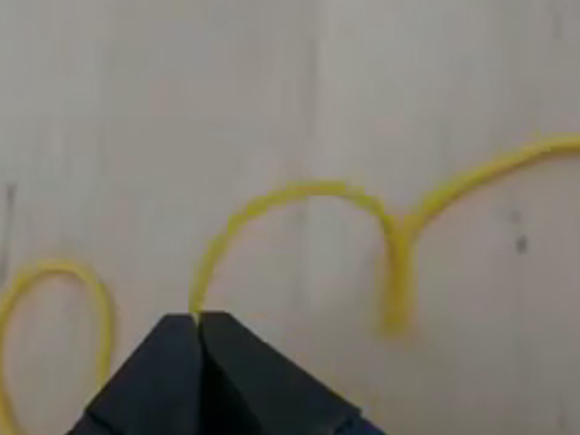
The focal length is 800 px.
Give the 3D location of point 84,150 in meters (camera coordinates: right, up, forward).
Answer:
(-0.045, 0.015, 0.168)

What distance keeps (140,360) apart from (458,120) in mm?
86

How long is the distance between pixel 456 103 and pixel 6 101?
98mm

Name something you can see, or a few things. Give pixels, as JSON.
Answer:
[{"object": "yellow rubber band", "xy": [316, 191]}]

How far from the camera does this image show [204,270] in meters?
0.155

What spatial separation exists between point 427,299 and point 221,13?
0.073 metres

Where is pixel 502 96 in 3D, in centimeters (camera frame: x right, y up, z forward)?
(3.6, 2.1, 15.1)

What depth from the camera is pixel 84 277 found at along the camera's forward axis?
6.26 inches

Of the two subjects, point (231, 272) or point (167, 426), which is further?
point (231, 272)

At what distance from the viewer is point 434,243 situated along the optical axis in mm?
147

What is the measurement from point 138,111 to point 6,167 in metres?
0.034

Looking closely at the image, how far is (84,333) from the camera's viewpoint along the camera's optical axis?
15.7cm

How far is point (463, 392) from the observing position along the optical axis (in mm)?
140

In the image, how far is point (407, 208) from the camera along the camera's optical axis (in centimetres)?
15.0

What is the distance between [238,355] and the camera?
0.298 feet

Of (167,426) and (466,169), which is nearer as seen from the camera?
(167,426)

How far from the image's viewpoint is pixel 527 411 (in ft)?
0.449
